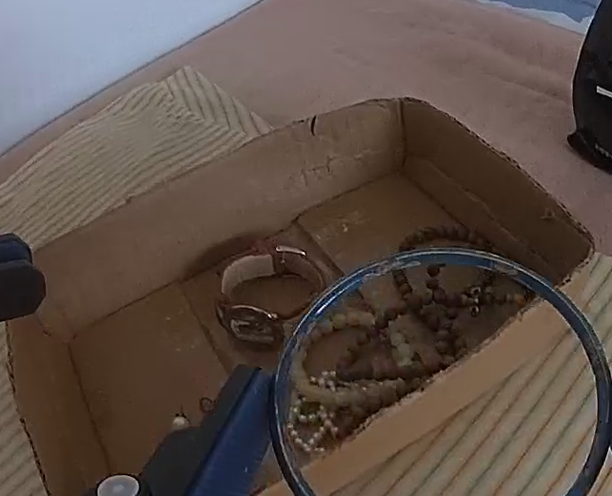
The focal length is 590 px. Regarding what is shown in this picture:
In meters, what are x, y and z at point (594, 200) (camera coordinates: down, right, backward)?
(-0.031, 0.186, -0.346)

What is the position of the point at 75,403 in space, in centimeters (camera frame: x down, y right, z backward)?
(8.1, -12.5, -28.6)

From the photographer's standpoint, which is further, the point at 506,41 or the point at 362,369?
the point at 506,41

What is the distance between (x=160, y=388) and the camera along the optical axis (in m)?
0.294

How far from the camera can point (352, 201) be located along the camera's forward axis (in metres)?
0.363

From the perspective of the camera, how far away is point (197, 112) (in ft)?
1.546

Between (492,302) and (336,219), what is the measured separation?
109mm

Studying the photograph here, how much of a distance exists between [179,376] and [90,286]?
74 mm

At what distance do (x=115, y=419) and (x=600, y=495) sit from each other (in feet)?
0.775

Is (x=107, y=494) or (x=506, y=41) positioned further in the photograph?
(x=506, y=41)

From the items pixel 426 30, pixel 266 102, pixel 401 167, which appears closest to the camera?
pixel 401 167

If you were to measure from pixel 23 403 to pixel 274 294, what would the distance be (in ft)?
0.496

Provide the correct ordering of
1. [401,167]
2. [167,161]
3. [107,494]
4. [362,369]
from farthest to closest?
[167,161]
[401,167]
[362,369]
[107,494]

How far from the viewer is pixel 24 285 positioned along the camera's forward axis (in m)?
0.180

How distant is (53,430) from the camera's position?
24.3 centimetres

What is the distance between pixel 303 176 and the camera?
352mm

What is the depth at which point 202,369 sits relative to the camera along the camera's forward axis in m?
0.298

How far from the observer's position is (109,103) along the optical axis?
50.8 cm

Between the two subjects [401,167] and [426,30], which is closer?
[401,167]

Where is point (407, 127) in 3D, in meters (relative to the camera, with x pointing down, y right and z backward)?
(-0.074, 0.062, -0.353)

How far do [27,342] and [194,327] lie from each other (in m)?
0.094

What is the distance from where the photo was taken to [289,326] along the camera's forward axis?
29.2 centimetres

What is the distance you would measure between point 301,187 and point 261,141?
1.61 inches
